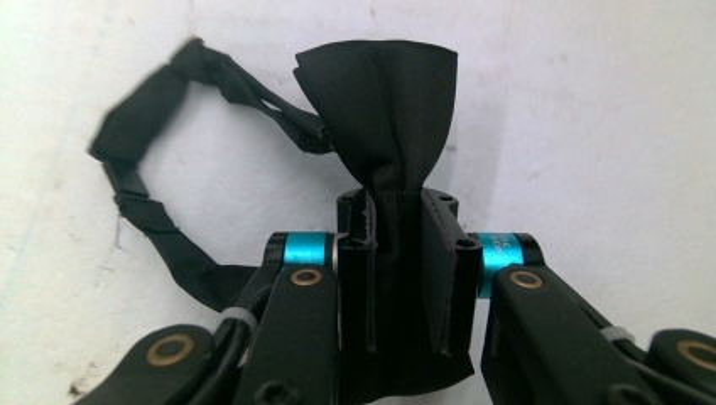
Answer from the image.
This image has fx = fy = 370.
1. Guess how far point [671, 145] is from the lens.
Roughly 12.4 cm
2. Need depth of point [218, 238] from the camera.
Roughly 13.2 cm
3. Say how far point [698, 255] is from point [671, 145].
Roughly 3.7 cm
